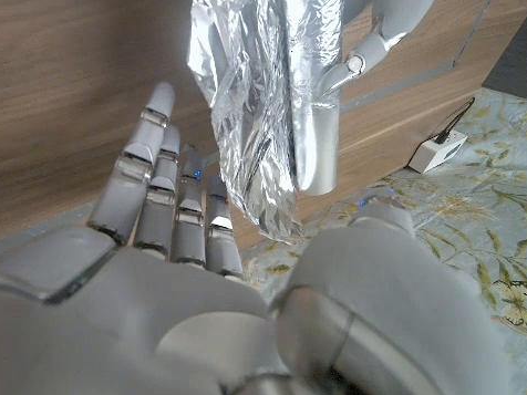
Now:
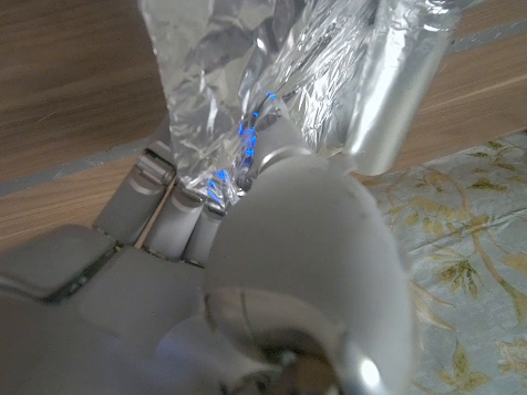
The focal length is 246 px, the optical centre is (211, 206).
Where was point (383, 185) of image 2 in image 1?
[313, 222]
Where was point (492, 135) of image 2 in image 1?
[383, 172]
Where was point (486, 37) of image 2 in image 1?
[351, 104]
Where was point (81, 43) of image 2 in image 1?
[23, 124]
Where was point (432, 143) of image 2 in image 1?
[341, 182]
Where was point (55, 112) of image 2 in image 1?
out of view
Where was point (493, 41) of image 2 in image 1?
[357, 107]
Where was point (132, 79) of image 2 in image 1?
[74, 150]
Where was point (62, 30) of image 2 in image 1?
[5, 114]
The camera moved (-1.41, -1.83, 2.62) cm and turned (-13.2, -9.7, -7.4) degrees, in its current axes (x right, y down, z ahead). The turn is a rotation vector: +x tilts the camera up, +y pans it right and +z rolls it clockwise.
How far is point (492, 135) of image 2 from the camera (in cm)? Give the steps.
Match in image 1: (383, 172)
Lens distortion: small, but non-square pixels can throw off triangulation
Depth ≈ 53.3 cm
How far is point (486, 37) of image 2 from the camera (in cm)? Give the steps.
Match in image 1: (351, 104)
Lens distortion: small, but non-square pixels can throw off triangulation
Depth ≈ 32.2 cm
